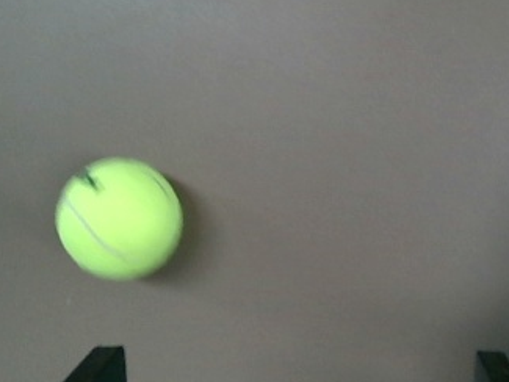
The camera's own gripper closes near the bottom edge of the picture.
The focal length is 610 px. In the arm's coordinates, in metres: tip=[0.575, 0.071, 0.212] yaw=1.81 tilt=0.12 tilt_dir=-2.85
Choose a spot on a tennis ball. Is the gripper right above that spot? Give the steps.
Tennis ball: pixel (119, 219)
Going straight down, the gripper lands at: (327, 242)
Offset right in the image ≈ -0.109 m
Offset up in the image ≈ 0.021 m
Image right, in the arm's axes = (cos(yaw), sin(yaw)) = (cos(1.81), sin(1.81)) = (-0.237, 0.972)
Image up, in the arm's axes = (-sin(yaw), cos(yaw)) = (-0.972, -0.237)
Move = offset right × image right + offset up × image up = -0.109 × (-0.237, 0.972) + 0.021 × (-0.972, -0.237) = (0.005, -0.111) m
Goal = tip + move = (0.575, 0.071) + (0.005, -0.111) = (0.580, -0.040) m
Length of the move = √(0.005² + (-0.111)²) = 0.111 m
Lined up (within 0.02 m)? 0.111 ≥ 0.02, so no
